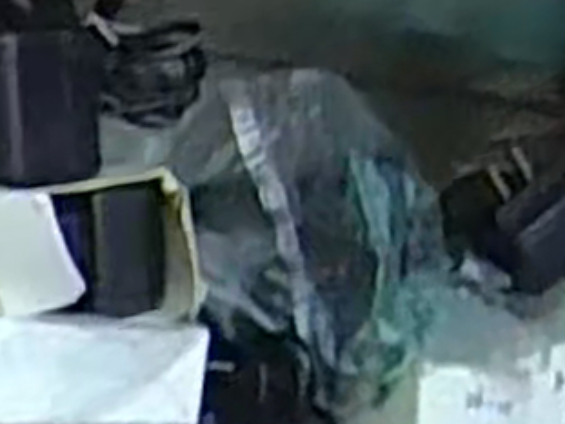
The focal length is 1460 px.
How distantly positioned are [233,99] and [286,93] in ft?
0.064

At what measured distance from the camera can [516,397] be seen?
50.1 centimetres

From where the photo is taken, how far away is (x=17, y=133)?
0.406 meters

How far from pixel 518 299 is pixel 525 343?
0.064 meters

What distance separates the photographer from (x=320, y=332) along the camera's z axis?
0.486 meters

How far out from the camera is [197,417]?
435 mm

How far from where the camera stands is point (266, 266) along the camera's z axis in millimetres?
498

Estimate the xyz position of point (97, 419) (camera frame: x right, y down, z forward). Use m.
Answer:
(-0.052, 0.058, 0.414)

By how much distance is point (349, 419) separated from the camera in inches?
19.11

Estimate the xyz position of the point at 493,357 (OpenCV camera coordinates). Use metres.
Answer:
(0.072, 0.050, 0.498)

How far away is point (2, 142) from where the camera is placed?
0.408m

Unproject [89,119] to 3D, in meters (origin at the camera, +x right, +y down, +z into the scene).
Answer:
(-0.054, -0.026, 0.414)

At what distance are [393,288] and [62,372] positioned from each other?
0.453ft

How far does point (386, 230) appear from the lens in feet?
1.638

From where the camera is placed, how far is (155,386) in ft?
1.393
